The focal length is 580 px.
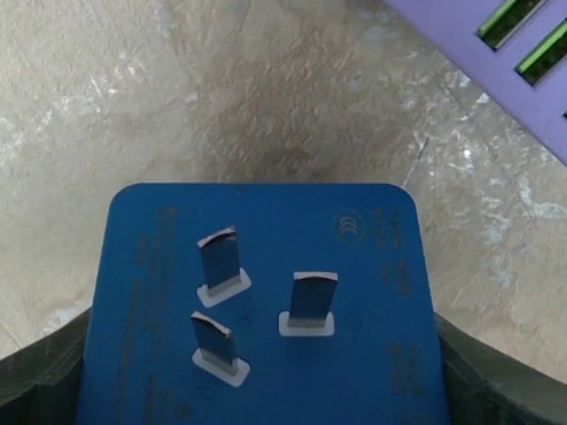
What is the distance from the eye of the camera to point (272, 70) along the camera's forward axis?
13.8 centimetres

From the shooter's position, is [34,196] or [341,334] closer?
[341,334]

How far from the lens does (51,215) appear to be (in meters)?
0.158

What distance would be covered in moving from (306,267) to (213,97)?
5.8 cm

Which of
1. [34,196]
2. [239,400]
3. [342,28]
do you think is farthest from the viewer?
[34,196]

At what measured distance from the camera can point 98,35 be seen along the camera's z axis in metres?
0.136

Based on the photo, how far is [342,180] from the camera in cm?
15.1

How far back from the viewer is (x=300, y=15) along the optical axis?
0.133 m

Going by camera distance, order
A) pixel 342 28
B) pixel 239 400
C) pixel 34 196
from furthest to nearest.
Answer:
pixel 34 196 > pixel 342 28 > pixel 239 400

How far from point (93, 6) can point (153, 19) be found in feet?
0.047

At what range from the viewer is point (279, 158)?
0.488 feet

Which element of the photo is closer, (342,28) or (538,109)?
(538,109)

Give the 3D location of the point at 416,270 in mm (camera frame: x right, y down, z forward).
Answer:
(24, 10, 105)

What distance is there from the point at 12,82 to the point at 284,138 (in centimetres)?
6.9

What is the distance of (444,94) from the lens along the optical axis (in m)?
0.140

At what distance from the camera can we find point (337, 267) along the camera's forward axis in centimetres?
10.4

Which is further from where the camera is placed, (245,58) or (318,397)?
(245,58)

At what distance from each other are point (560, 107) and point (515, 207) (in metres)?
0.054

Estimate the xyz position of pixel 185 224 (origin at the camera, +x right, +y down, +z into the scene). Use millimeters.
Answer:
(-18, 2, 108)

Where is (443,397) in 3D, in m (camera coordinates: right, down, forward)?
(0.025, 0.030, 0.094)

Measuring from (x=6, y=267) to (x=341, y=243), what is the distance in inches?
4.29

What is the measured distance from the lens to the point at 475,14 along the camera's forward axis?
0.096 metres

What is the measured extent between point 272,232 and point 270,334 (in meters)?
0.020
